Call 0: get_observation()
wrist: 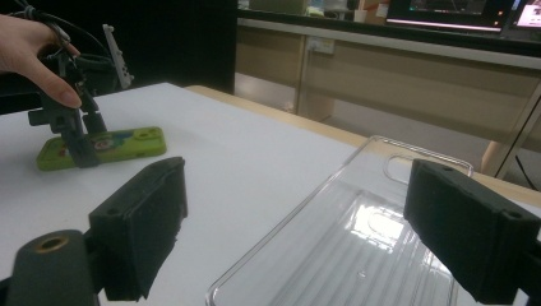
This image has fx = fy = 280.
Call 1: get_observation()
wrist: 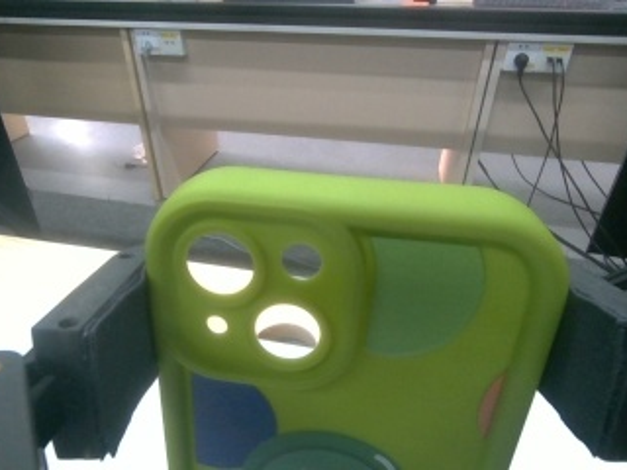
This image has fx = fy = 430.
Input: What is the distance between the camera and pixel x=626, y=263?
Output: Estimated at 1.20 meters.
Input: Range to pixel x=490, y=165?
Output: Approximately 1.71 meters.
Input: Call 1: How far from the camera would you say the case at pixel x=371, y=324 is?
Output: 0.08 meters.
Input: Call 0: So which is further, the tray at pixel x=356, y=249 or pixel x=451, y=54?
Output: Pixel x=451, y=54 sits farther back.
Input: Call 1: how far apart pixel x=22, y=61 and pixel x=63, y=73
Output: Just about 0.17 meters.
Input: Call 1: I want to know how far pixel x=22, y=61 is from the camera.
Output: Close to 1.52 meters.
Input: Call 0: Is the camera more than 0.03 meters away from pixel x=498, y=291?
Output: Yes.
